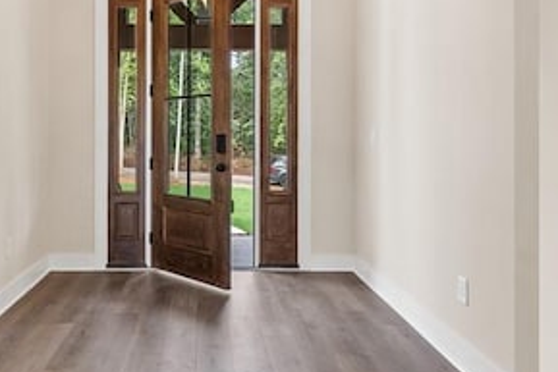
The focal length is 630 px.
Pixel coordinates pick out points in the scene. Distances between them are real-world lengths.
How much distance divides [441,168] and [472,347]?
2.93 ft

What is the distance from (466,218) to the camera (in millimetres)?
3125

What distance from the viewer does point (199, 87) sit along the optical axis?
4.64m

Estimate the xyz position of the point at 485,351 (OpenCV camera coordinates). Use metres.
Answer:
(0.88, 0.71, 2.94)

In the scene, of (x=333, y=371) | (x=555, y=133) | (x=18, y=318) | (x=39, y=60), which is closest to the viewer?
(x=555, y=133)

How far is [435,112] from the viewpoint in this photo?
3.46 metres

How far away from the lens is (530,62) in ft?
6.45

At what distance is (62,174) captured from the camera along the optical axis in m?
4.90

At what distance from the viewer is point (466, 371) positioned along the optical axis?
3.11 m

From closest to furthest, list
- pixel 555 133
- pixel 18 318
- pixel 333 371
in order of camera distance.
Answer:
pixel 555 133
pixel 333 371
pixel 18 318

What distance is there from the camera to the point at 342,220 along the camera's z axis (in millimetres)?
5231

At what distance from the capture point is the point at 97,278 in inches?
186

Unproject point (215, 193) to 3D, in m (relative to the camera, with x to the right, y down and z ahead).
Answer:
(-0.47, 0.05, 4.51)

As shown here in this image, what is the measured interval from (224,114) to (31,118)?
4.64 ft

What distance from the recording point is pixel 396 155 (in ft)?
13.6

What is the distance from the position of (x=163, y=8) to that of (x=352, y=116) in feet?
5.74

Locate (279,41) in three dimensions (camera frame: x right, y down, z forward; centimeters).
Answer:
(-1, -120, 514)

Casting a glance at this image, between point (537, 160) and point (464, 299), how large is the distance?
1359 mm

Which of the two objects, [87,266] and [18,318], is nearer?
[18,318]

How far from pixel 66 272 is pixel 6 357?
187cm

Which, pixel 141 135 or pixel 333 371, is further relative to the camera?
pixel 141 135

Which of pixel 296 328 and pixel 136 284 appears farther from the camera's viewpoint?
pixel 136 284

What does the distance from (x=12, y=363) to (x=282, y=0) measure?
3.45 meters
